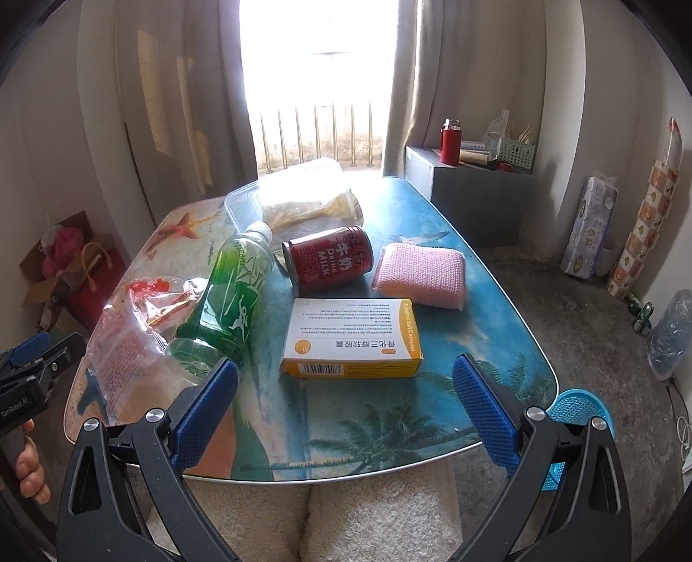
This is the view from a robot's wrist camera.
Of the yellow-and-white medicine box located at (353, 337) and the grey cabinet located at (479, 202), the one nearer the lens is the yellow-and-white medicine box.
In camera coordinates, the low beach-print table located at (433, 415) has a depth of 7.9 inches.
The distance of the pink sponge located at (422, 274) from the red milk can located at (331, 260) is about 4.0 inches.
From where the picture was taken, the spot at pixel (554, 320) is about 32.3 inches away.
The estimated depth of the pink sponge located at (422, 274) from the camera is 11.3 inches.
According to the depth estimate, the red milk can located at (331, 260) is 11.0 inches from the camera.
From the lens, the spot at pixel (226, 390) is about 3.8 inches away.
